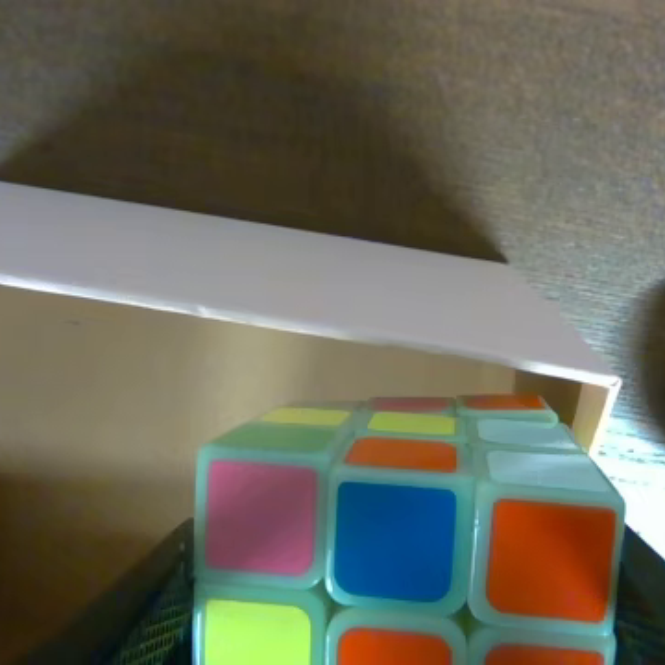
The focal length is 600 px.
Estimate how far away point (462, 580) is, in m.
0.078
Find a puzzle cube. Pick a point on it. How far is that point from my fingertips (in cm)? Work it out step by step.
Where the fingertips would meet: pixel (375, 550), depth: about 9.5 cm
Puzzle cube: pixel (375, 638), depth: about 7.8 cm
Forward = object depth - fingertip depth = 7.8 - 9.5 = -1.7 cm
Right of the fingertips: about 0.0 cm
Down from the fingertips: about 0.6 cm
Total distance = sqrt(forward^2 + right^2 + down^2) = sqrt((-1.7)^2 + 0.0^2 + 0.6^2) = 1.8 cm
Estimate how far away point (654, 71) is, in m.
0.193
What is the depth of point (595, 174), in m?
0.204
